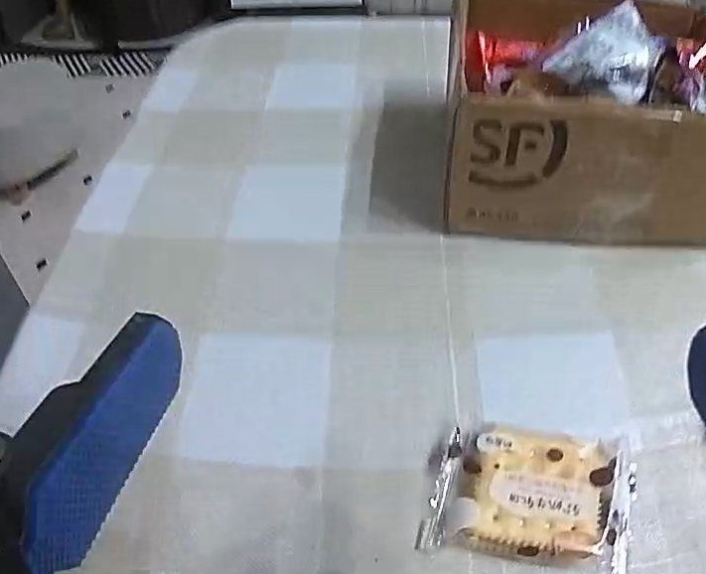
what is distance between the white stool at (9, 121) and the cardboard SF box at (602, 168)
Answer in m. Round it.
1.22 m
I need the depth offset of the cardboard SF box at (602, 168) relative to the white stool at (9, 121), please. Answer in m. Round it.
-0.77 m
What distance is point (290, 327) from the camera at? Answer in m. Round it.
0.40 m
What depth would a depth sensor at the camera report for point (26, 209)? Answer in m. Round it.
1.29 m
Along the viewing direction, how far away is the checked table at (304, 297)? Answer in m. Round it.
0.42 m
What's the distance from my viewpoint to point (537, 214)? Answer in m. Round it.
0.41 m
